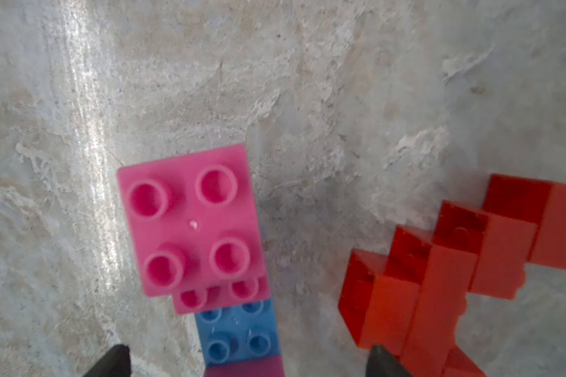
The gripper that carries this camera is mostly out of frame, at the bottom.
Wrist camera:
To center the square pink plastic brick at pixel [187, 197] on the gripper's axis, what sideways and vertical motion is required? Report lengths in cm.
=> Left: 1.7 cm, up: 5.4 cm
Give the horizontal offset in the image from the fingertips to the blue brick at pixel [237, 332]. Report lengths in cm.
=> Left: 0.7 cm
Give the straight-line distance between the red lego at pixel [560, 206] and the tool tip. Report lengths in cm.
=> ~13.1 cm
So how far away from us is the blue brick at pixel [237, 332] in this picture? Report lengths in cm.
=> ~11.8 cm
